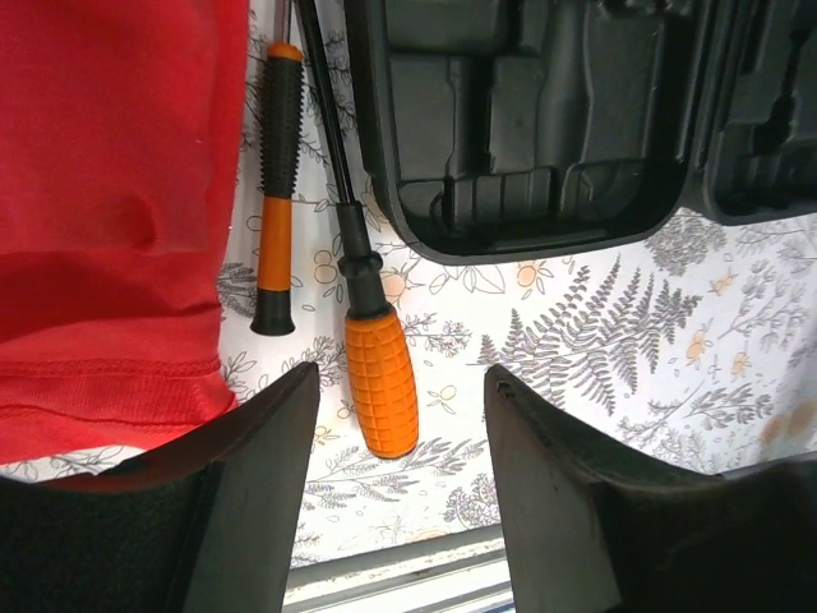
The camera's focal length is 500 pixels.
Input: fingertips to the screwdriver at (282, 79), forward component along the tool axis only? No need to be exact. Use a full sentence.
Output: Along the tool axis, the screwdriver at (282, 79) sits beyond the tool tip by 7 centimeters.
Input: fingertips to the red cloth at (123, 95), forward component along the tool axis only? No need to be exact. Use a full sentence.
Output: Along the tool axis, the red cloth at (123, 95) sits beyond the tool tip by 2 centimeters.
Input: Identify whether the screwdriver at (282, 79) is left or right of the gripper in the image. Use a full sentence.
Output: With the gripper as reference, the screwdriver at (282, 79) sits to the left.
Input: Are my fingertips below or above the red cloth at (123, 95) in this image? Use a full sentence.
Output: The fingertips appear below the red cloth at (123, 95) in the image.
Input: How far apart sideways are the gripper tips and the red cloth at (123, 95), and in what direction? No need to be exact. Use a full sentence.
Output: Seen from the wrist camera, the red cloth at (123, 95) is offset from the fingertips by 6 centimeters left.
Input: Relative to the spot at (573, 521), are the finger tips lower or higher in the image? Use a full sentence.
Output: The finger tips are higher in the image.
